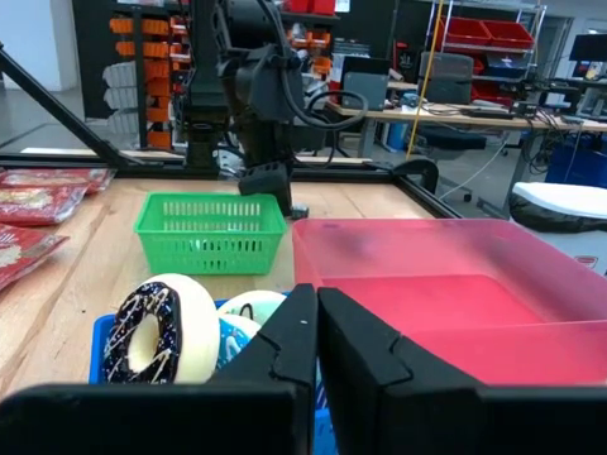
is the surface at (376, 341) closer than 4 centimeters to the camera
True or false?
false
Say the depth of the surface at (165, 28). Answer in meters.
That's 2.552 meters.
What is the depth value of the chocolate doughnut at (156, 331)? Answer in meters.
Somewhere near 0.223 meters.
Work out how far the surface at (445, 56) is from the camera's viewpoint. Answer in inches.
I'd estimate 107.7 inches.
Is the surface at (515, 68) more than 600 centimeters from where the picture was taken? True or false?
false
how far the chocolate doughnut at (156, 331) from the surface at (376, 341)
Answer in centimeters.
They're about 18.3 centimeters apart.
